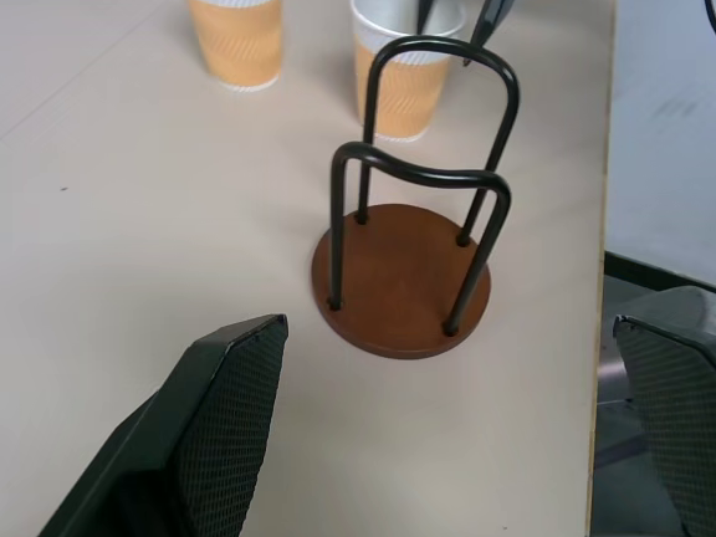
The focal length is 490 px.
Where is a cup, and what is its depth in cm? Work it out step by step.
Position in the image: (239, 25)
Endpoints: (199, 42), (281, 42)
Size in the image = 281 - 199 = 82 px
Physical size ≈ 5.7 cm
Depth = focal length · physical size / size in the image = 490 · 5.7 / 82 = 34.1 cm
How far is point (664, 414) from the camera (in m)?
0.087
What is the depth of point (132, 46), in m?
0.383
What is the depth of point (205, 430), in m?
0.066
